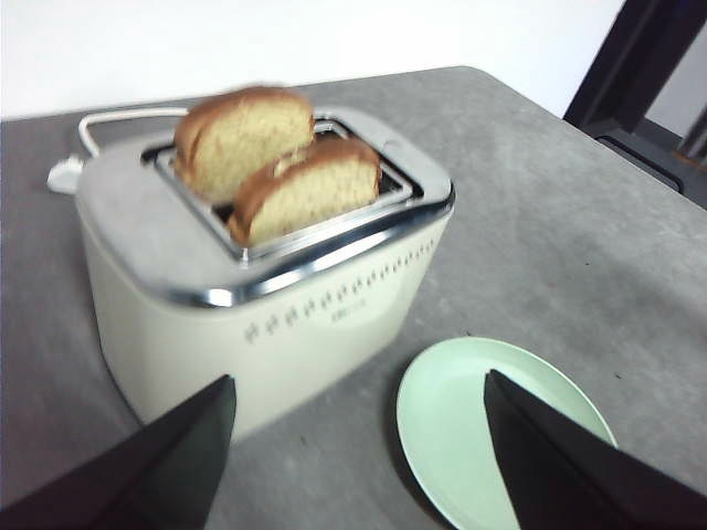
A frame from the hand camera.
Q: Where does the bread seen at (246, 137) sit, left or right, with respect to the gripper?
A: left
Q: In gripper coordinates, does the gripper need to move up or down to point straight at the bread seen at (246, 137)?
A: up
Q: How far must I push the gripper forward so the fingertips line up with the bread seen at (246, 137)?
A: 9.3 inches
